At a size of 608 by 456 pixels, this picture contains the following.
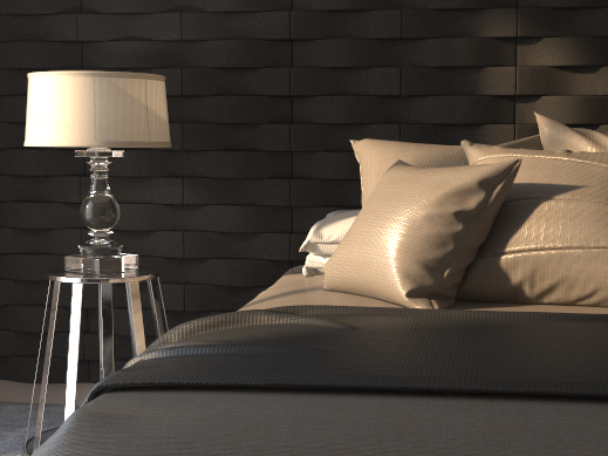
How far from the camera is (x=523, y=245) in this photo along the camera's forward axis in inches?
102

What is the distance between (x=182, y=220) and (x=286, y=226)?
397 millimetres

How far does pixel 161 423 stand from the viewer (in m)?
1.74

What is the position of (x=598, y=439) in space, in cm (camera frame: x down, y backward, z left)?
(33, -160, -46)

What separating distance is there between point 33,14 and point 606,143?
2.17 m

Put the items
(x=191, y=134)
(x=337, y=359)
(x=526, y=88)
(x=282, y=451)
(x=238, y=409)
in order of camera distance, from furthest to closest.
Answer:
(x=191, y=134)
(x=526, y=88)
(x=337, y=359)
(x=238, y=409)
(x=282, y=451)

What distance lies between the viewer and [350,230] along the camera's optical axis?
9.09 feet

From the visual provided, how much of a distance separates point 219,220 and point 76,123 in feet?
2.68

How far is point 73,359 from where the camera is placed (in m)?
3.22

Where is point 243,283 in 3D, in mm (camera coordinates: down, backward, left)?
(203, -3800, 223)

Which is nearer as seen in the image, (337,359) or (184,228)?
(337,359)

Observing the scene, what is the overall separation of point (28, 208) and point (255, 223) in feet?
2.87

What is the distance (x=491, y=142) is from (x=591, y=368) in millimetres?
1864

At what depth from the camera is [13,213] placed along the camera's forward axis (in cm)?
396

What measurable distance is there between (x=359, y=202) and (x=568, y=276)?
4.21 feet

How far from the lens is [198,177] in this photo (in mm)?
3835

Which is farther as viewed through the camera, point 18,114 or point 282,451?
point 18,114

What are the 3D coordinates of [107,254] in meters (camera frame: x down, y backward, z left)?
(0.09, -3.34, 0.63)

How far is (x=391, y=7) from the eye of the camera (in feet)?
12.0

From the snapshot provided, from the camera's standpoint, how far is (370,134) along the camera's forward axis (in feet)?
12.1

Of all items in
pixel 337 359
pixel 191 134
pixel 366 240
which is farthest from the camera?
pixel 191 134

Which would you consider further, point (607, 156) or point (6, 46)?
point (6, 46)

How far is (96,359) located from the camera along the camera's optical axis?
155 inches
